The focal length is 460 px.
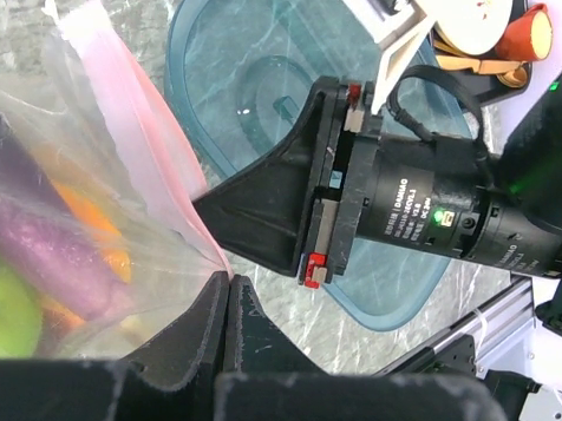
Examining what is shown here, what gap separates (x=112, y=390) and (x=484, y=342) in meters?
0.772

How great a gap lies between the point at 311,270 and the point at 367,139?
0.071 meters

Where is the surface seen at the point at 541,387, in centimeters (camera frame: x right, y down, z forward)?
(27.8, 19.0, 50.0)

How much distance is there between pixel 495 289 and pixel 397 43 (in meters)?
0.619

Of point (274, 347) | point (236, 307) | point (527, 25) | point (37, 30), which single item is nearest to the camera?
point (274, 347)

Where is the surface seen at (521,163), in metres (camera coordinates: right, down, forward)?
(0.095, -0.019, 0.189)

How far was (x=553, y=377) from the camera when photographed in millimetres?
807

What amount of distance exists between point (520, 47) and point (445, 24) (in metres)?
0.140

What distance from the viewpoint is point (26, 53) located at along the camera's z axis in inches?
12.26

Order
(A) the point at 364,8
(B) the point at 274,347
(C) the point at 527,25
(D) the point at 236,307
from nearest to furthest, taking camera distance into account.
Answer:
(B) the point at 274,347 → (D) the point at 236,307 → (A) the point at 364,8 → (C) the point at 527,25

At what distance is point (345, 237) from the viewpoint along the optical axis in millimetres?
223

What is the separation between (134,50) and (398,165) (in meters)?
0.242

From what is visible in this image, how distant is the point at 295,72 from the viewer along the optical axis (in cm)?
45.9

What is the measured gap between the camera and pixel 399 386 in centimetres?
3.3

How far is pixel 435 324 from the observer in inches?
24.78

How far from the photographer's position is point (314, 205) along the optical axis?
0.734ft

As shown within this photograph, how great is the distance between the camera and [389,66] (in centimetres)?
21.2

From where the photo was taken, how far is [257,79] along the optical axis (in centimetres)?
43.2

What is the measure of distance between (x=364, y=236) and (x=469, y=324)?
1.699ft

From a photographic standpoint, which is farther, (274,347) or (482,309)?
(482,309)

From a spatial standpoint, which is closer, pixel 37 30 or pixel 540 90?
pixel 37 30

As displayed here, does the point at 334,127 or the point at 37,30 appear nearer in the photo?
the point at 334,127

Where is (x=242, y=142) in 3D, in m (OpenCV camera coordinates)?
(-0.036, -0.062, 0.425)
